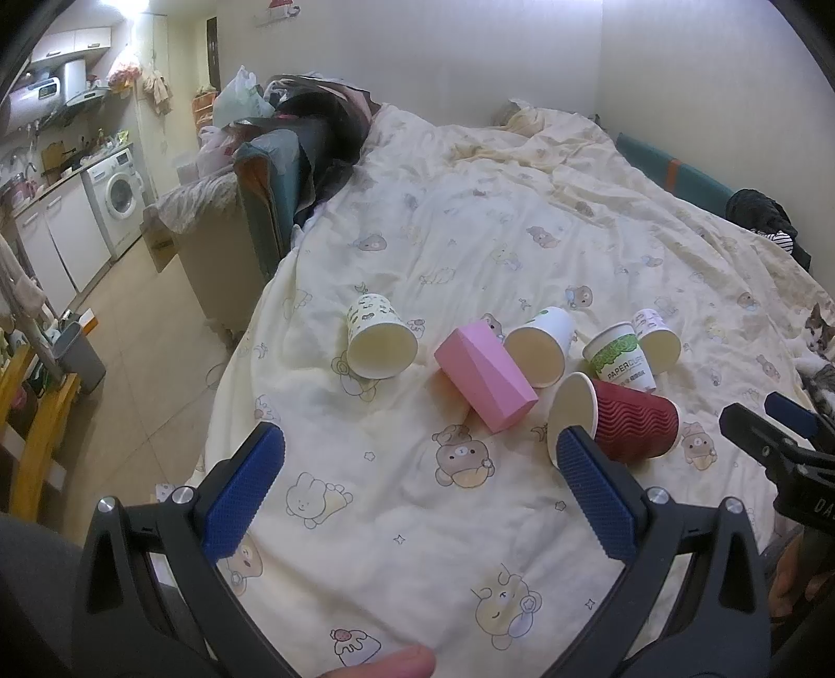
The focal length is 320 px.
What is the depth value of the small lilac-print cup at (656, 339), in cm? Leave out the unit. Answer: 31.7
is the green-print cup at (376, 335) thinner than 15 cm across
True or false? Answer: True.
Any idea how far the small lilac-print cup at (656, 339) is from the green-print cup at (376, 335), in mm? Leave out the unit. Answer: 333
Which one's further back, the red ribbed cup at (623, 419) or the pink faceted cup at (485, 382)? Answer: pink faceted cup
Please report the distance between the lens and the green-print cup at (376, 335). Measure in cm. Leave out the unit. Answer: 30.1
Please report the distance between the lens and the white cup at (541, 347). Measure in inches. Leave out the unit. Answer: 11.9
